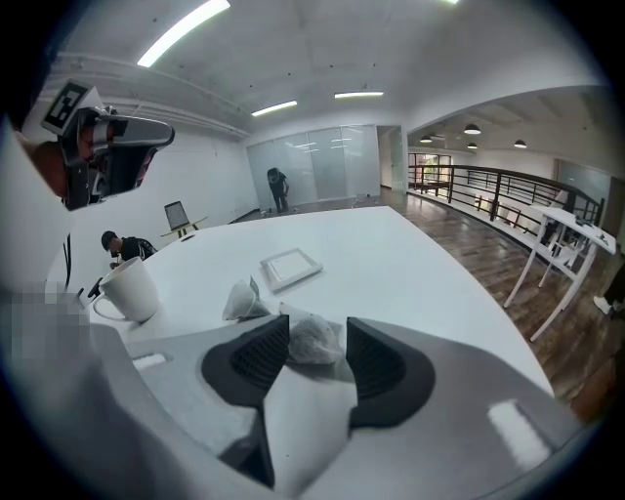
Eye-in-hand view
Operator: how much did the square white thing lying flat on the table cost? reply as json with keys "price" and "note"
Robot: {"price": null, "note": "can't tell the price from a photo"}
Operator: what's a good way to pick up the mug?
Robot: grip it by the handle and keep it upright
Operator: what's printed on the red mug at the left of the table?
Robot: the mug is white, not red
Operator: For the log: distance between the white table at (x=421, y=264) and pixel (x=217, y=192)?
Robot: 4.18 m
